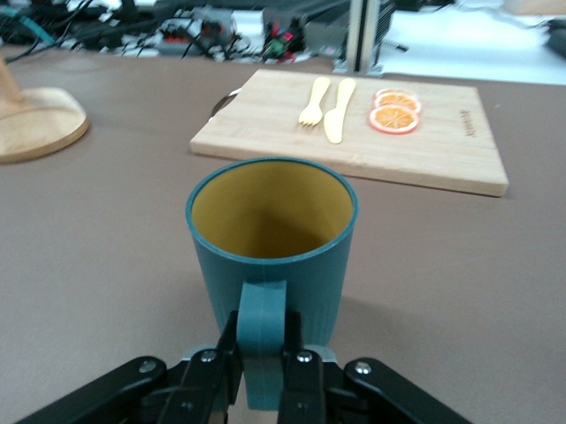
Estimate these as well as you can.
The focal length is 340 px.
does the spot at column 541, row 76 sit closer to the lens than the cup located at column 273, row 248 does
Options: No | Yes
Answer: No
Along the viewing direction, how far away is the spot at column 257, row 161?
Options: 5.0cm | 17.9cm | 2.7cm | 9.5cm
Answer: 17.9cm
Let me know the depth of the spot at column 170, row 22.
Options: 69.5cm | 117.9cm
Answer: 69.5cm
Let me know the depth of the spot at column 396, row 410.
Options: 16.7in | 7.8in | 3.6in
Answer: 3.6in
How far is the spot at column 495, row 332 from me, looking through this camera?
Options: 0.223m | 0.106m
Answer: 0.223m
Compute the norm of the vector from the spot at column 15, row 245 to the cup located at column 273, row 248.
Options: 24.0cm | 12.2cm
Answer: 24.0cm
